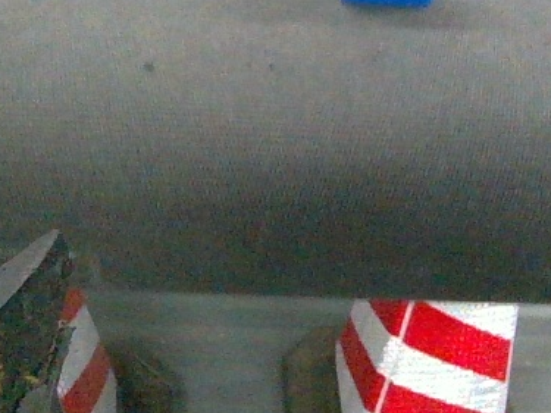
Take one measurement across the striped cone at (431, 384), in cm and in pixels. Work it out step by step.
Physical size: about 22.9 cm
Endpoints: (339, 382), (507, 387)
Apparent size = sqrt((507 - 339)^2 + (387 - 382)^2) = 168 px
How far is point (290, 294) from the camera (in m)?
0.226
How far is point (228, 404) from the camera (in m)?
0.844
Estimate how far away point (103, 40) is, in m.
0.252
